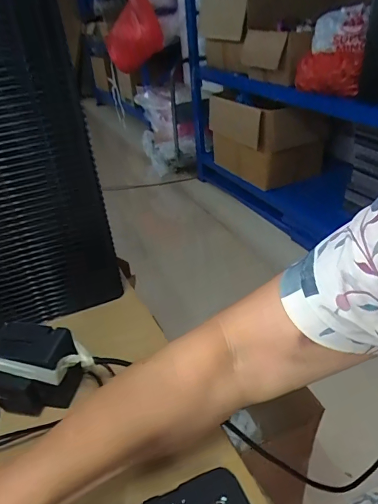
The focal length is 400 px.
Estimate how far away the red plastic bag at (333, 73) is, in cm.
136.7
